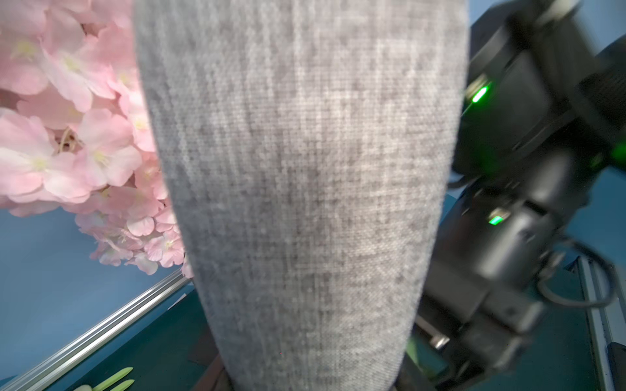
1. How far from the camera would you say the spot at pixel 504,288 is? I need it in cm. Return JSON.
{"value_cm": 11.0}
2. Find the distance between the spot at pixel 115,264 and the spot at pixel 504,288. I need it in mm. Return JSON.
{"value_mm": 353}
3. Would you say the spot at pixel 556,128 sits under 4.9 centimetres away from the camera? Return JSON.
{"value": false}
